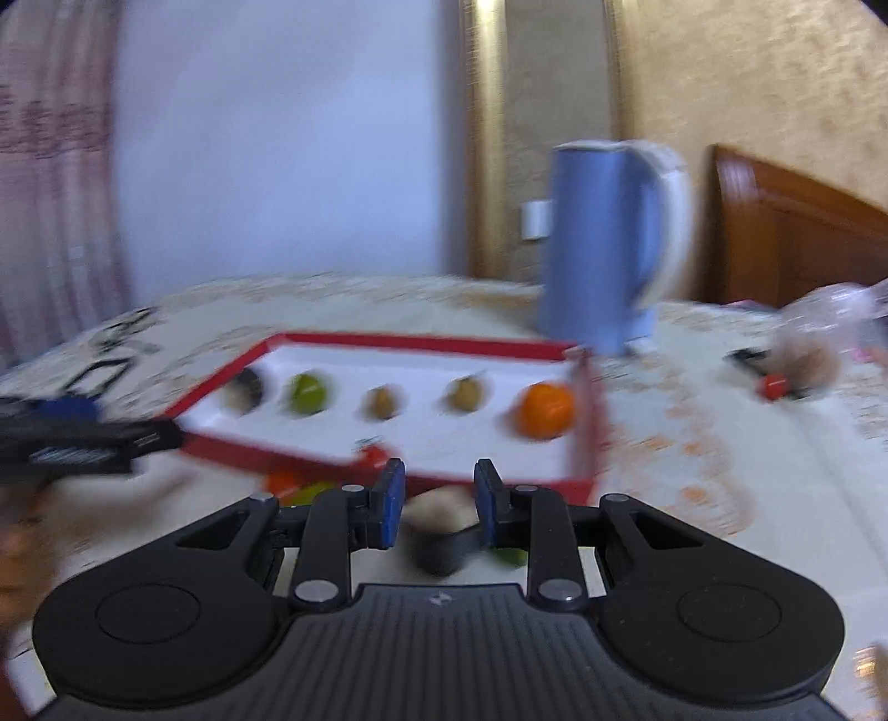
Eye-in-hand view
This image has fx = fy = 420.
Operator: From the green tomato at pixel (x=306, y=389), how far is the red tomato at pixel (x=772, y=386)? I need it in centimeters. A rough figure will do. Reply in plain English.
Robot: Approximately 44 cm.
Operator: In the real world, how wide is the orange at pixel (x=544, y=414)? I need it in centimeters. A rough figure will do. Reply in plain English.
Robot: 4 cm or so.
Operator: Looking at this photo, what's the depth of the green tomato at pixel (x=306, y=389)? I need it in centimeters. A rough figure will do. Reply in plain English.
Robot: The green tomato at pixel (x=306, y=389) sits about 32 cm away.
